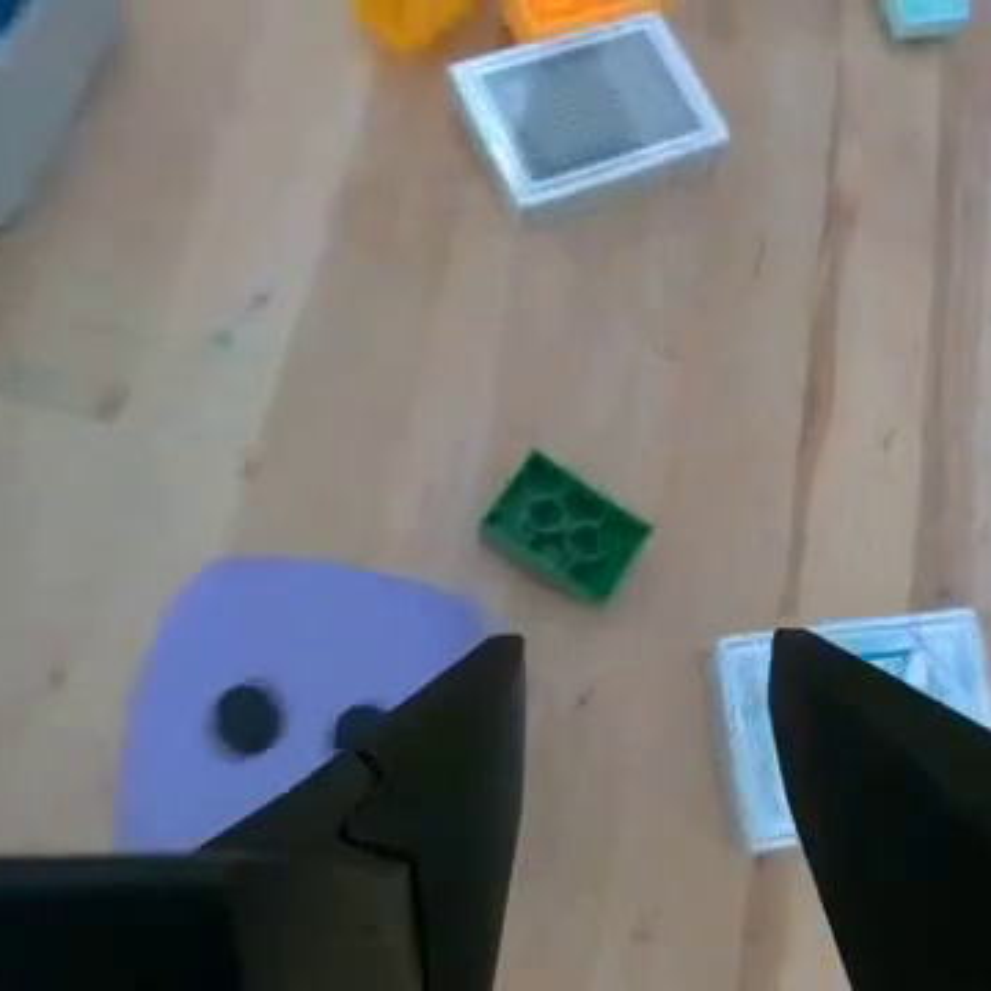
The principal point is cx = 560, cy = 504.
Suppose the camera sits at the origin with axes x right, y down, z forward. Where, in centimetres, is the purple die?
(-6.6, 5.1, 20.0)

